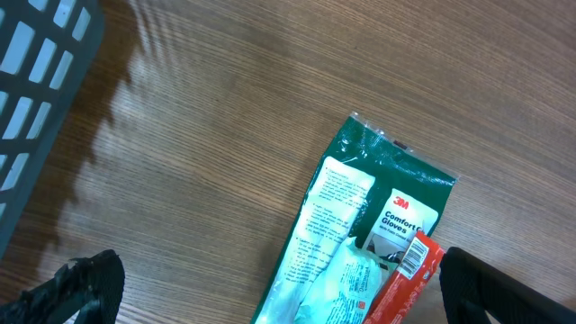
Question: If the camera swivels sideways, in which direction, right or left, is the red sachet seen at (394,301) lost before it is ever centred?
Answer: Left

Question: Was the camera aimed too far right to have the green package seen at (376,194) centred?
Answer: No

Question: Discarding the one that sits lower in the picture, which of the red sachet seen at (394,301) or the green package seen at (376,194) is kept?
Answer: The green package

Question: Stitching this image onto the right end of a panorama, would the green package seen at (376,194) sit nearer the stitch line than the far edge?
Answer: No

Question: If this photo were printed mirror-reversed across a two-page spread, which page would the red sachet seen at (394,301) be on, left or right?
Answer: Left

